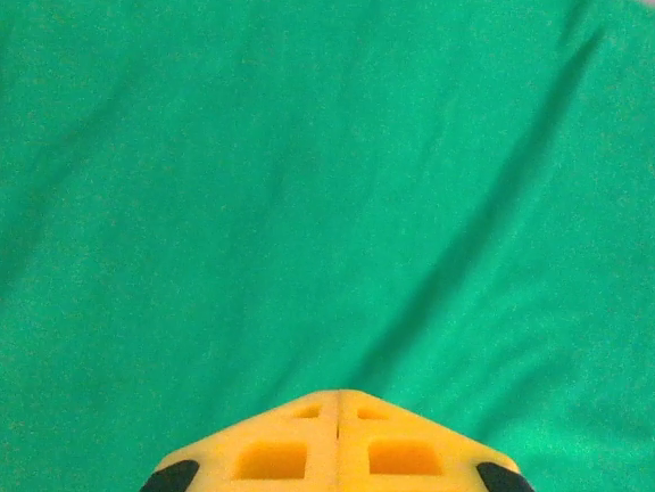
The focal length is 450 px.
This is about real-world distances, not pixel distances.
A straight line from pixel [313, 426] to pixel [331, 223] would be one hundred fifty-three millimetres long.
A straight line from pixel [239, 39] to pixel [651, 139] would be three hundred fifty millimetres long.
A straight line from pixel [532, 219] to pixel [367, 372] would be one hundred fifty-seven millimetres long.
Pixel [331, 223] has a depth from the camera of two hundred twenty-one millimetres.
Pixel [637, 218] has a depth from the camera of three hundred forty-seven millimetres.
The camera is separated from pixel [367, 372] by two hundred twenty-one millimetres.
